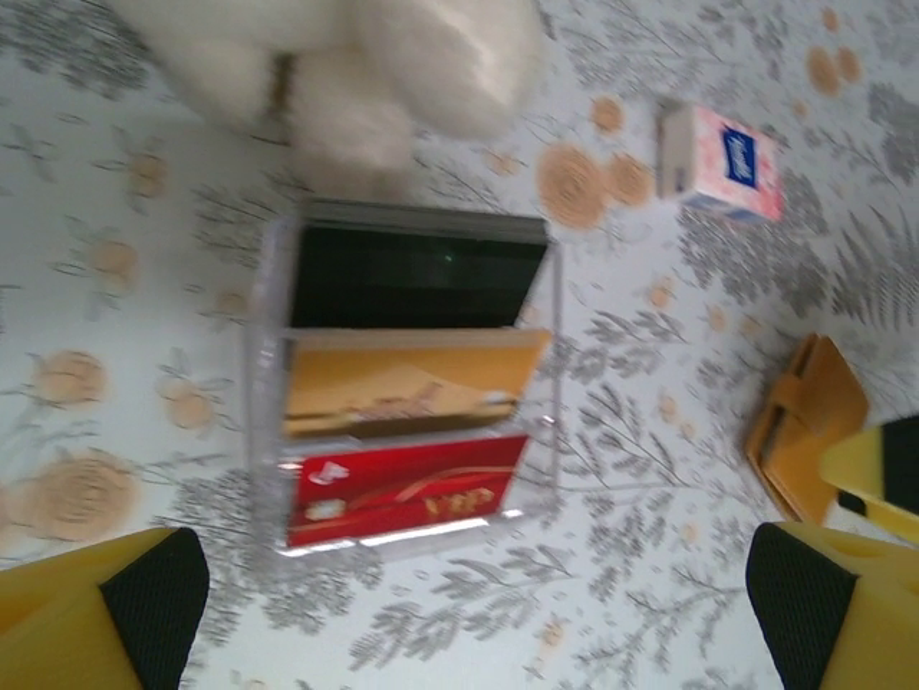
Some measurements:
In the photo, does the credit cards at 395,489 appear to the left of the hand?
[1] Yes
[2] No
[1]
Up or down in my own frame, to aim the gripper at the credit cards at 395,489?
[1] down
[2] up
[1]
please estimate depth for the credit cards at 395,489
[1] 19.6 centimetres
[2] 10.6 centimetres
[1]
